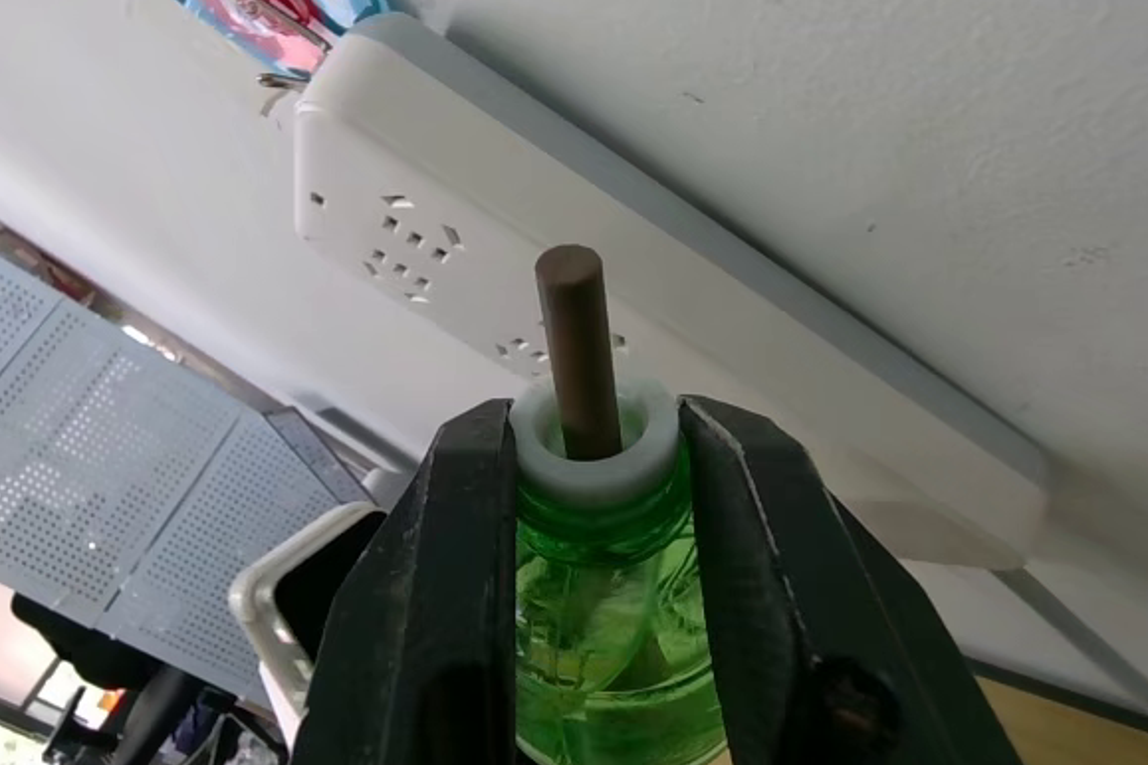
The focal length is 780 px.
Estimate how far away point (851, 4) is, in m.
0.098
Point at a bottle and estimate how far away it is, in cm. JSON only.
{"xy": [613, 664], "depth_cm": 10.2}
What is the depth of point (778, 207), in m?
0.142
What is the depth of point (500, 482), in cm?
7.7
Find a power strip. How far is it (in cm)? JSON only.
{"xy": [441, 175], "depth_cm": 13.8}
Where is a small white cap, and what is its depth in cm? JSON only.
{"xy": [625, 476], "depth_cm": 9.1}
